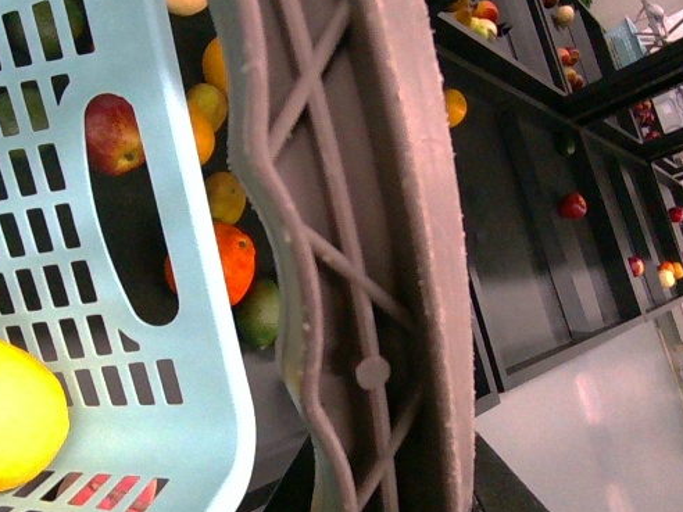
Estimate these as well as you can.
Is the spot at pixel (340, 54) set back farther from the camera than the spot at pixel (85, 493)?
No.
Please estimate how far the spot at pixel (481, 472) lies from the spot at pixel (85, 493). I need it in inches. Reply in plain English.
The distance from the spot at pixel (481, 472) to the spot at pixel (85, 493) is 8.7 inches.
What's the range from the camera to the spot at pixel (393, 299), in inches? Reply in plain English.
The spot at pixel (393, 299) lies at roughly 2.6 inches from the camera.
Of the spot at pixel (481, 472) and the spot at pixel (201, 271), which one is farther from the camera? Reply in plain English.
Of the spot at pixel (201, 271) and the spot at pixel (481, 472), the more remote from the camera is the spot at pixel (201, 271).
Range to the spot at pixel (17, 131), in inches? Reply in plain English.
The spot at pixel (17, 131) is at a depth of 10.0 inches.
